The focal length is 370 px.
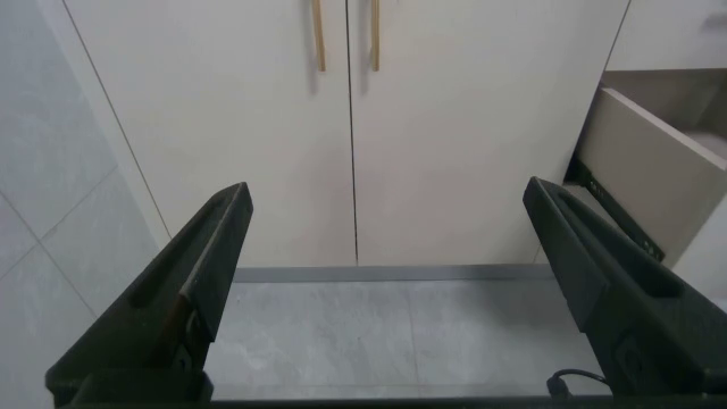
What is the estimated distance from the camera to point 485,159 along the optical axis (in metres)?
0.705

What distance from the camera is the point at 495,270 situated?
0.969 m

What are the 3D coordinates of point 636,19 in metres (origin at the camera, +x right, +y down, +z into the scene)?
(0.418, -0.288, 0.558)

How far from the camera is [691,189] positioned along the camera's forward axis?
46.5cm

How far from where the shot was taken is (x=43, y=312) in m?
0.517

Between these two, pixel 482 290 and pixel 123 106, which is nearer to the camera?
pixel 123 106

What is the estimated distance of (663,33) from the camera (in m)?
0.574

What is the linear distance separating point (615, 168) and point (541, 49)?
22.9cm

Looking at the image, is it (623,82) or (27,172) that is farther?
(623,82)

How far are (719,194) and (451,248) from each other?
1.602ft

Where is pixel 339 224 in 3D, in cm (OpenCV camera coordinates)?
(-4.9, 3.3, 80.3)

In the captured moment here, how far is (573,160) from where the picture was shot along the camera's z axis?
72.4cm

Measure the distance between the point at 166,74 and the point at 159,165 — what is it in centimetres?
18.0

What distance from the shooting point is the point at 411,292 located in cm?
95.0

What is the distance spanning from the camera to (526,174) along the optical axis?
0.722 m

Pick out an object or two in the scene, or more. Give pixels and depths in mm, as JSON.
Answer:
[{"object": "cabinet doors", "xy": [456, 135], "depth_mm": 672}, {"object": "grey tiled floor", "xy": [375, 330], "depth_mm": 877}]

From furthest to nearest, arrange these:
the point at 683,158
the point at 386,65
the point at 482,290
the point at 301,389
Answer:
the point at 482,290, the point at 301,389, the point at 386,65, the point at 683,158

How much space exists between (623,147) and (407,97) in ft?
1.147
